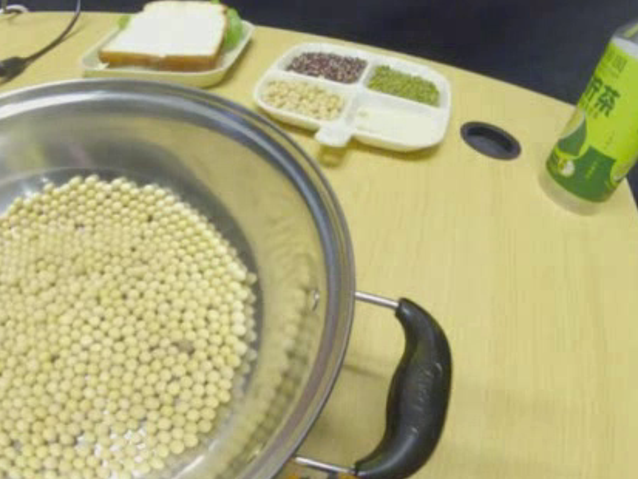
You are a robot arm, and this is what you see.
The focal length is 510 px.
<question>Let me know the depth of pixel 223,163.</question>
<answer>9.9 inches</answer>
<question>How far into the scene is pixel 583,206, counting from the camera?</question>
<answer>13.7 inches</answer>
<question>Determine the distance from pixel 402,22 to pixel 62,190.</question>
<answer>20.4 inches</answer>
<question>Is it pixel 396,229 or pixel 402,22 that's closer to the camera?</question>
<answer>pixel 396,229</answer>
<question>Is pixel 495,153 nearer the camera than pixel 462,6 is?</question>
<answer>yes</answer>
